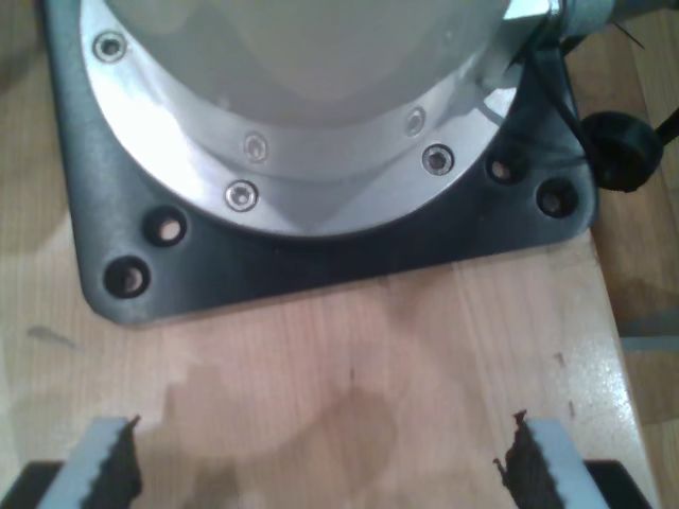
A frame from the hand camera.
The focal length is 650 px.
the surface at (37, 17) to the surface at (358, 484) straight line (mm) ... 162
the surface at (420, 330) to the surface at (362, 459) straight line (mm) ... 39
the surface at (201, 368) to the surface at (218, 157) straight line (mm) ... 58
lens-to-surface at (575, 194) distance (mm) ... 187
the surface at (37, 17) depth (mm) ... 191
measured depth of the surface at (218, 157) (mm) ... 171
